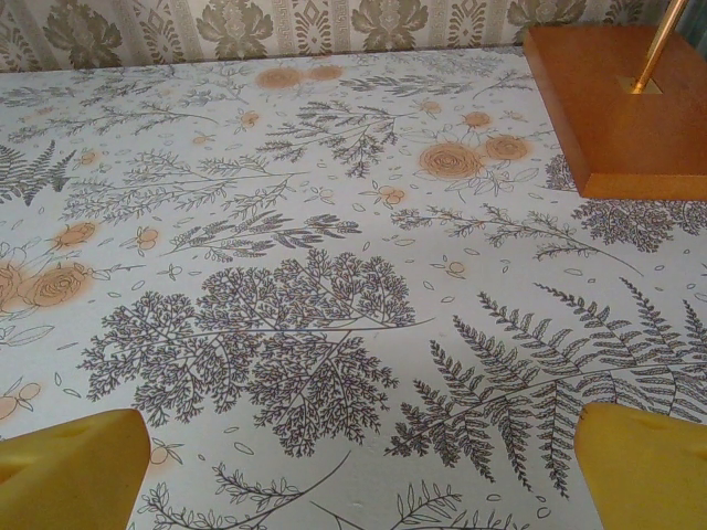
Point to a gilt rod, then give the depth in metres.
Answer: <660, 38>, 0.283 meters
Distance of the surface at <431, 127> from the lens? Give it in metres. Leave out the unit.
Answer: 0.311
